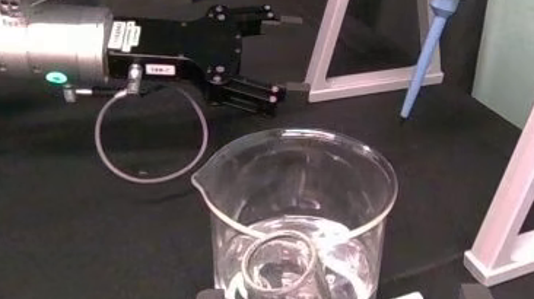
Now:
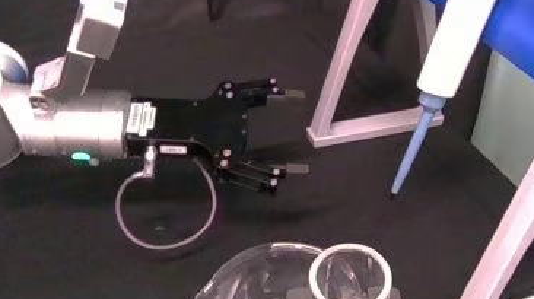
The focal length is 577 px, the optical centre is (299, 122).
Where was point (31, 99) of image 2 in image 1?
[0, 3]
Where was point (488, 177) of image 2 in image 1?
[494, 123]
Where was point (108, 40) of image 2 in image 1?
out of view
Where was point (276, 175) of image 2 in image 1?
[275, 93]
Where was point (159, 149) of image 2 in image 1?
[145, 68]
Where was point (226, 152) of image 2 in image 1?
[220, 68]
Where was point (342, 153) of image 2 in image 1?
[339, 108]
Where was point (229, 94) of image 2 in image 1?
[221, 16]
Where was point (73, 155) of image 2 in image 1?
[48, 75]
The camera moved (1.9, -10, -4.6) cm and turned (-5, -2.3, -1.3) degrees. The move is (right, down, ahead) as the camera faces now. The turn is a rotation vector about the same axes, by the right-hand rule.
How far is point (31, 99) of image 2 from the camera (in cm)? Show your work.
Match in image 1: (0, 3)
Lens distortion: small
Without the rotation = (0, 3) rotated by (5, 2.3, 1.3) degrees = (26, -54)
Disparity in y = -54 − 99 = -153 px
Pixels from centre = -54 − 122 = -176 px
Depth = (focal length × move down − pixels from centre × move ahead) / disparity = (577 × (-10) − (-176) × (-4.6)) / (-153) = (-5770 − 809.6) / (-153) = -6579.6 / (-153) = 43.0 cm
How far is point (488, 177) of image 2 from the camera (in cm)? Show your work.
Match in image 1: (494, 123)
Lens distortion: small
Without the rotation = (494, 123) rotated by (5, 2.3, 1.3) degrees = (521, 77)
Disparity in y = 77 − 177 = -100 px
Pixels from centre = 77 − 122 = -45 px
Depth = (focal length × move down − pixels from centre × move ahead) / disparity = (577 × (-10) − (-45) × (-4.6)) / (-100) = (-5770 − 207) / (-100) = -5977 / (-100) = 59.8 cm
